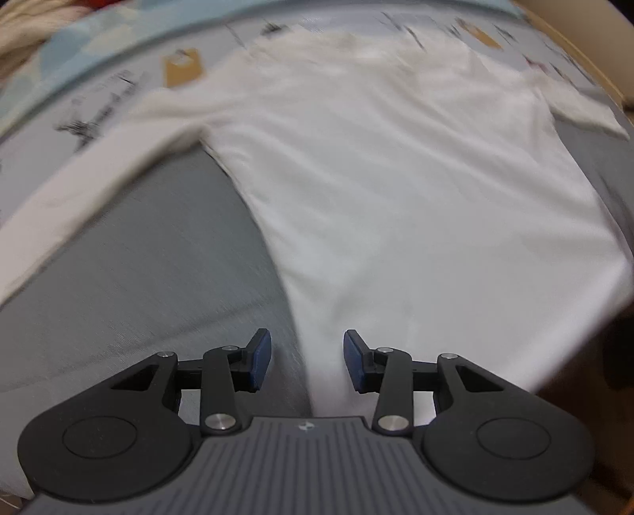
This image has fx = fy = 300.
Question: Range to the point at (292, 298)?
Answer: 20.5 centimeters.

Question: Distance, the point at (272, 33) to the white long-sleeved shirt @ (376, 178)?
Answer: 34.3 centimeters.

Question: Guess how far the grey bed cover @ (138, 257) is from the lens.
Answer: 22.1 centimeters.

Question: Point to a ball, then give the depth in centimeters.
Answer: No ball visible.

